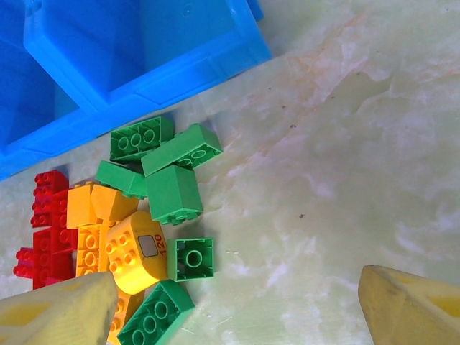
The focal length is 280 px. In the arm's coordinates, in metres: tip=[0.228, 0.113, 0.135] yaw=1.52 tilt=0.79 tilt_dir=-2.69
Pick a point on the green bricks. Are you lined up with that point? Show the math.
Green bricks: pixel (176, 195)
Spot straight below the gripper: (312, 258)
Error right in the image ≈ -0.096 m
Error up in the image ≈ 0.050 m
Image right, in the arm's axes = (cos(yaw), sin(yaw)) = (cos(1.52), sin(1.52)) = (0.051, 0.999)
Image up, in the arm's axes = (-sin(yaw), cos(yaw)) = (-0.999, 0.051)
Move = error right × image right + error up × image up = -0.096 × (0.051, 0.999) + 0.050 × (-0.999, 0.051) = (-0.055, -0.093) m
Target = tip + move = (0.228, 0.113) + (-0.055, -0.093) = (0.173, 0.020) m
Length of the move = √((-0.055)² + (-0.093)²) = 0.108 m
Lined up (within 0.02 m)? 0.108 ≥ 0.02, so no
